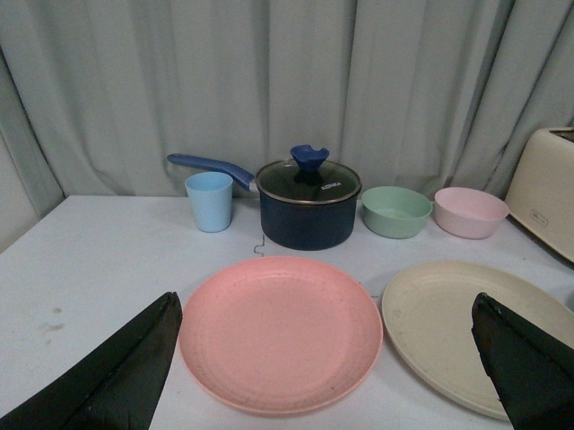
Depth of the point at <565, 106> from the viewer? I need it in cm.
58 cm
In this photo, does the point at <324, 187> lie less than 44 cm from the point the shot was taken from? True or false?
false
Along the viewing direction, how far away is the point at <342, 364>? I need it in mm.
378 mm
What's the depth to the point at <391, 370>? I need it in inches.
15 in
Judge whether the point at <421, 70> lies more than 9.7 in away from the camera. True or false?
true
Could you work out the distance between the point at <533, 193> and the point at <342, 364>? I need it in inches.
18 in
